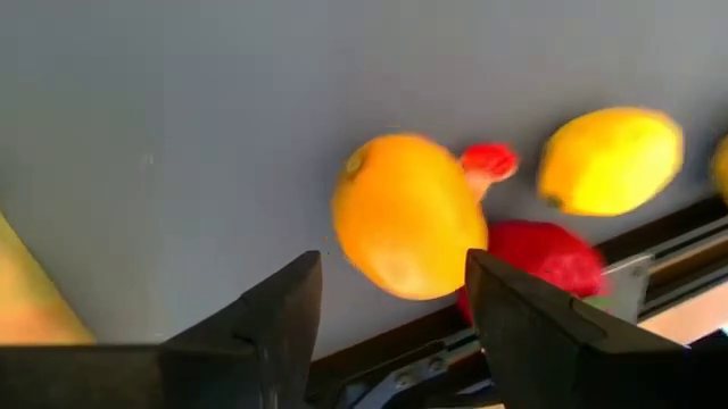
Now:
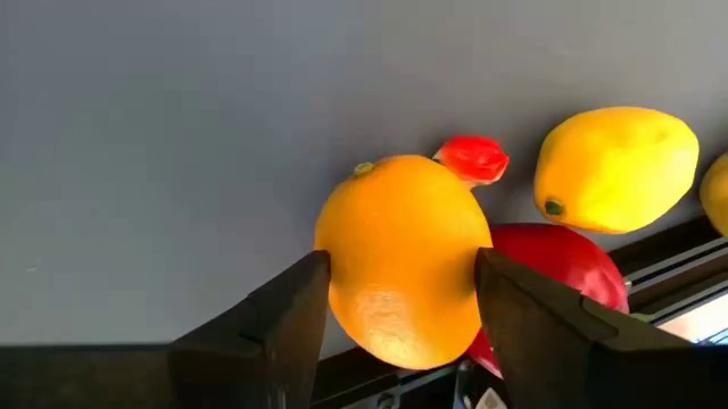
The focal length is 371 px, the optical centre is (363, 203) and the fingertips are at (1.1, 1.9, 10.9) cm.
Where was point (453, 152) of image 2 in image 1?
[469, 157]
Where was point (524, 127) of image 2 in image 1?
[530, 131]
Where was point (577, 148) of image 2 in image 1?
[570, 150]
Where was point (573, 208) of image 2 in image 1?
[569, 199]
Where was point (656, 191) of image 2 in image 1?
[637, 180]
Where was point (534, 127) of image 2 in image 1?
[537, 133]
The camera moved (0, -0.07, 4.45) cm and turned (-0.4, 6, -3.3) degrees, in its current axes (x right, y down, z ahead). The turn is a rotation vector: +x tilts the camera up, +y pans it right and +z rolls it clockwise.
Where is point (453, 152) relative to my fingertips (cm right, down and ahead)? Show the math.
Match in image 1: (469, 157)
Lens distortion: small
Corrected for the turn = (469, 157) rotated by (0.4, -6, 3.3) degrees = (431, 160)
Shift in x = 431 − 453 = -22 px
Pixels from centre = 431 − 363 = 68 px
Depth = (focal length × move right − pixels from centre × move ahead) ÷ shift = (371 × 0 − 68 × 4.45) ÷ (-22) = (0 − 302.6) ÷ (-22) = -302.6 ÷ (-22) = 13.8 cm
Right of the camera = (x − centre x) × depth ÷ focal length = (453 − 363) × 13.8 ÷ 371 = 3.3 cm
Down from the camera = (y − centre y) × depth ÷ focal length = (152 − 203) × 13.8 ÷ 371 = -1.9 cm
Offset = (right, down, depth) − fingertips = (3.3, -1.9, 13.8) − (1.1, 1.9, 10.9) = (2.2, -3.8, 2.9) cm
Would closing now pinch that exact spot? no
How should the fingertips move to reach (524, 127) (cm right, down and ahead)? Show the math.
Match in image 1: (530, 131)
Lens distortion: small
Corrected for the turn = (530, 131) rotated by (0.4, -6, 3.3) degrees = (489, 140)
Shift in x = 489 − 524 = -35 px
Pixels from centre = 489 − 363 = 126 px
Depth = (focal length × move right − pixels from centre × move ahead) ÷ shift = (371 × 0 − 126 × 4.45) ÷ (-35) = (0 − 560.7) ÷ (-35) = -560.7 ÷ (-35) = 16.0 cm
Right of the camera = (x − centre x) × depth ÷ focal length = (524 − 363) × 16.0 ÷ 371 = 6.9 cm
Down from the camera = (y − centre y) × depth ÷ focal length = (127 − 203) × 16.0 ÷ 371 = -3.3 cm
Offset = (right, down, depth) − fingertips = (6.9, -3.3, 16.0) − (1.1, 1.9, 10.9) = (5.8, -5.2, 5.1) cm
Would closing now pinch that exact spot? no
